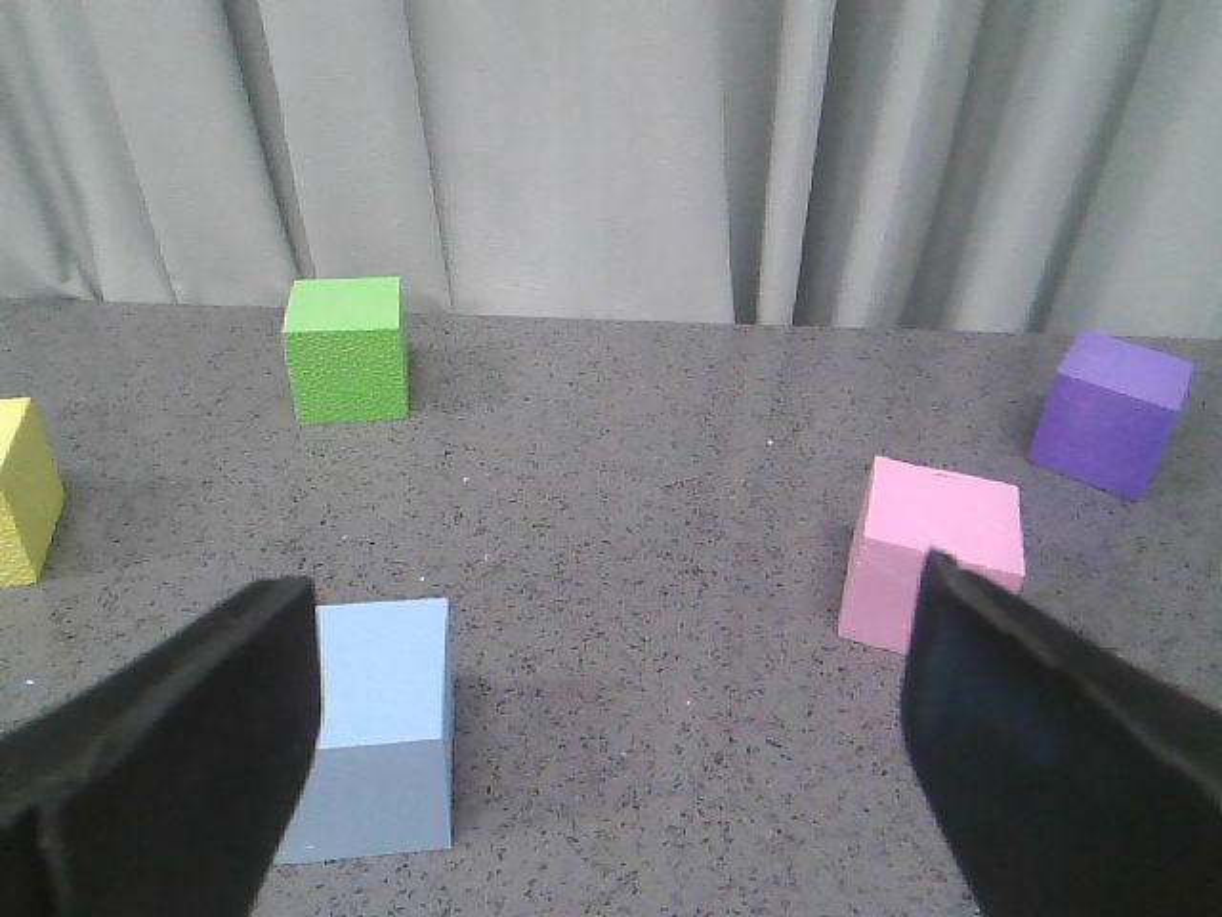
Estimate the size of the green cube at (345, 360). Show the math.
True size ≈ 8.2 cm
Endpoints: (341, 279), (349, 420)
Size in the image = sqrt((349 - 341)^2 + (420 - 279)^2) = 141 px
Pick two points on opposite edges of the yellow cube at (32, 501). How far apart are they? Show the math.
True size ≈ 8.3 cm
Endpoints: (32, 400), (32, 581)
Size in the image = 581 - 400 = 181 px
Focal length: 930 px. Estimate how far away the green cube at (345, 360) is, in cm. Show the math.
Depth = focal length * true size / size in the image = 930 * 8.2 / 141 = 54.1 cm
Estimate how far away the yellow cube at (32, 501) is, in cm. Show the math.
Depth = focal length * true size / size in the image = 930 * 8.3 / 181 = 42.6 cm
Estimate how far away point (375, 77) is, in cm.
54.4
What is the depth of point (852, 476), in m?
0.514
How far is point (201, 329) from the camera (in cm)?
61.2
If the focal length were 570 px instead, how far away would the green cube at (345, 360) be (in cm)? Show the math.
Depth = focal length * true size / size in the image = 570 * 8.2 / 141 = 33.1 cm
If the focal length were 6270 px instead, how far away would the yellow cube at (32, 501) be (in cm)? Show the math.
Depth = focal length * true size / size in the image = 6270 * 8.3 / 181 = 287.5 cm
